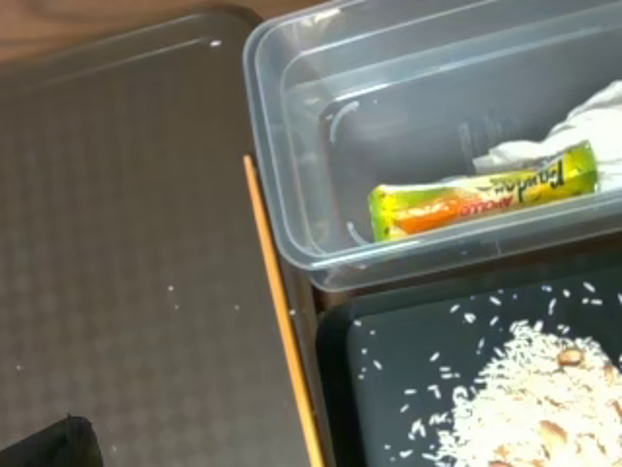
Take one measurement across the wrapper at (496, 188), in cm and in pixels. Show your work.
Real size ≈ 13.2 cm
Edge pixels: (371, 216), (595, 167)
Size in the image = √((595 − 371)² + (216 − 167)²) = 229 px
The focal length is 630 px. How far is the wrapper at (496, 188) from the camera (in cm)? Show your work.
Depth = focal length × real size / size in the image = 630 × 13.2 / 229 = 36.3 cm
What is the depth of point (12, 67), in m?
0.454
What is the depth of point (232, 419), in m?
0.398
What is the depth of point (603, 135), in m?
0.360
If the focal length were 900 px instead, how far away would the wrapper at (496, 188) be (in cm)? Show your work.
Depth = focal length × real size / size in the image = 900 × 13.2 / 229 = 51.9 cm
